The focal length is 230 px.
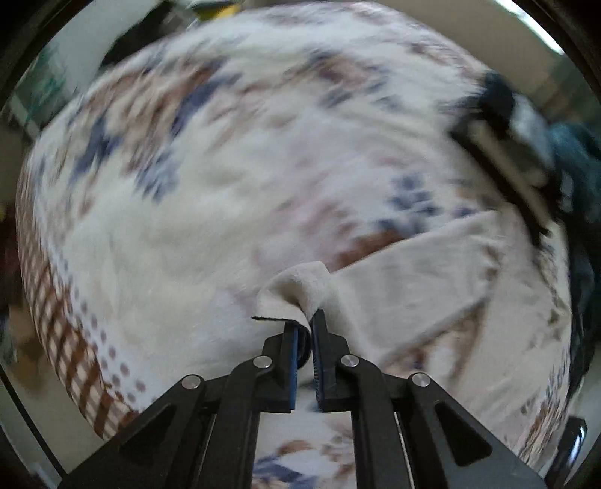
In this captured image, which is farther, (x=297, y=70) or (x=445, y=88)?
(x=445, y=88)

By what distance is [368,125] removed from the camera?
28.0 cm

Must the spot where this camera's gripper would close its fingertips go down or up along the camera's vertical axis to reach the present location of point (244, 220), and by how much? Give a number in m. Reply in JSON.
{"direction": "up", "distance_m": 0.069}

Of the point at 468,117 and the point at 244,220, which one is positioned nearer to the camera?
the point at 244,220

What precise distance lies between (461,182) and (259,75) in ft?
1.160

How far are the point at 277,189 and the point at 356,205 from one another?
86 millimetres

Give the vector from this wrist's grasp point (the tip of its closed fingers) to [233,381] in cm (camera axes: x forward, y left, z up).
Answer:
(-6.5, 2.1, -0.5)

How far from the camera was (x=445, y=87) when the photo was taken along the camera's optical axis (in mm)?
362

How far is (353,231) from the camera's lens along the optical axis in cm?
22.8

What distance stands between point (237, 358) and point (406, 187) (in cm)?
27.2

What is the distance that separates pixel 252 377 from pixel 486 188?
1.533 ft

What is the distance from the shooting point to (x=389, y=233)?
0.239m

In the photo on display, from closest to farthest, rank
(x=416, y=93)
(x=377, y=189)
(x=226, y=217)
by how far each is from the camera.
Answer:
(x=226, y=217), (x=377, y=189), (x=416, y=93)

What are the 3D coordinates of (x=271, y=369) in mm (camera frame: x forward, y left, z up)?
(75, 10, -39)

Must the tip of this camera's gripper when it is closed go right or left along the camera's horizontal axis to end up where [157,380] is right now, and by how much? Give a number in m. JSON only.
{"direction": "left", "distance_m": 0.109}

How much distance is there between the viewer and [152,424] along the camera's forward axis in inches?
1.81

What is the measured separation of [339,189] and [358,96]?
7.34 inches

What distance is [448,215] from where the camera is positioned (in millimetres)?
269

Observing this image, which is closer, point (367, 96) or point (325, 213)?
point (325, 213)

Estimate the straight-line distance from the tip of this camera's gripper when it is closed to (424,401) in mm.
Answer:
86

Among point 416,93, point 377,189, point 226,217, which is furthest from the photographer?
point 416,93

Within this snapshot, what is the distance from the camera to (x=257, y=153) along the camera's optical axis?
0.739 feet

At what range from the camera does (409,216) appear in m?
0.255

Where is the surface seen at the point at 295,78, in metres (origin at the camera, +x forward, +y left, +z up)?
(0.264, 0.006, 0.265)

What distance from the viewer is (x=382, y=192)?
0.839 ft

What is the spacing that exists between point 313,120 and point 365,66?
222 millimetres

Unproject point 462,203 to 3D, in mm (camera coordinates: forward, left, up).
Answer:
(285, -253, 85)
